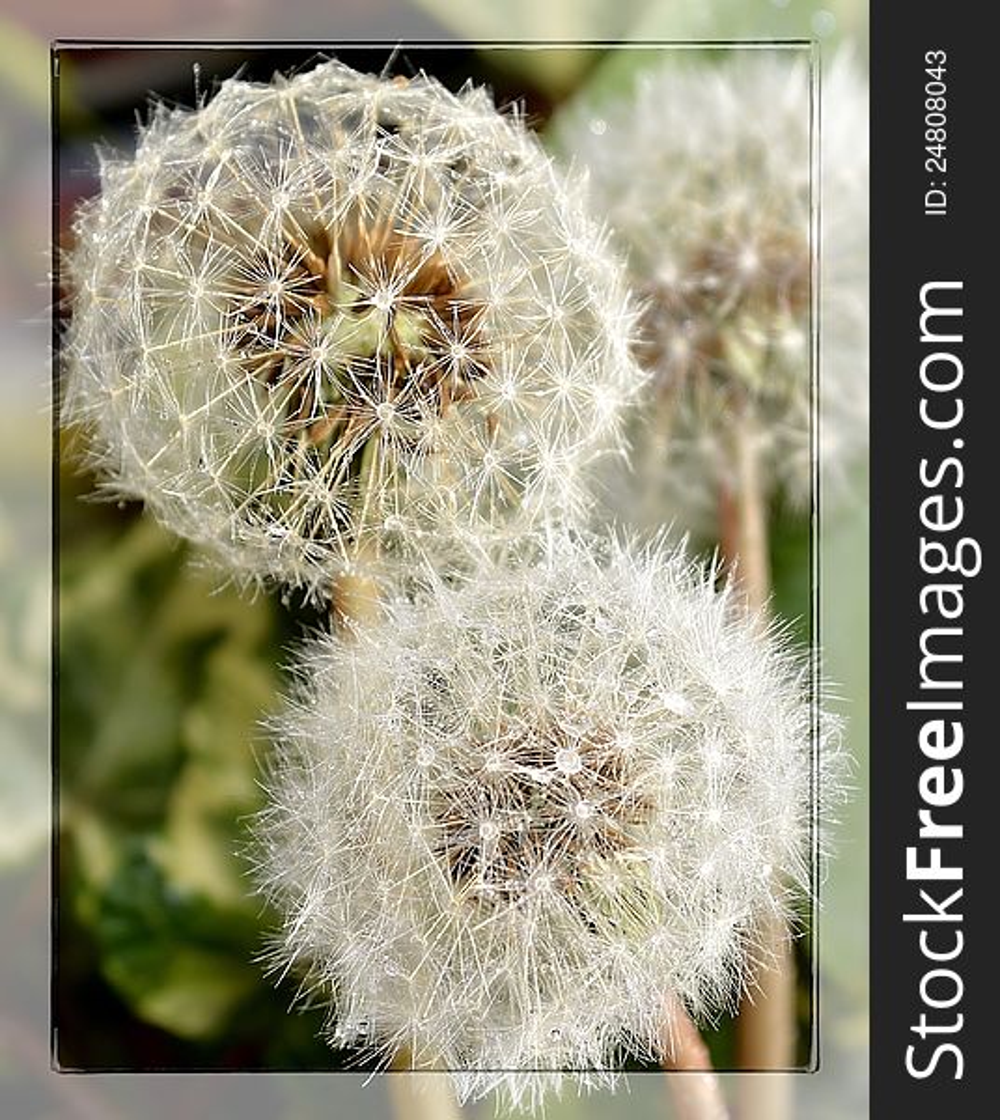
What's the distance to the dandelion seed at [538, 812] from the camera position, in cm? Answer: 14.4 cm or so.
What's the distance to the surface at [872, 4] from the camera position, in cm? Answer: 16.8 cm or so.
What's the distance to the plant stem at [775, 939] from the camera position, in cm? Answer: 16.4 cm or so.
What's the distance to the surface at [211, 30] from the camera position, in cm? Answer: 16.8 cm or so.
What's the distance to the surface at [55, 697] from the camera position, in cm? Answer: 17.1 cm or so.
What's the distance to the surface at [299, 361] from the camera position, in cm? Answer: 14.6 cm or so.
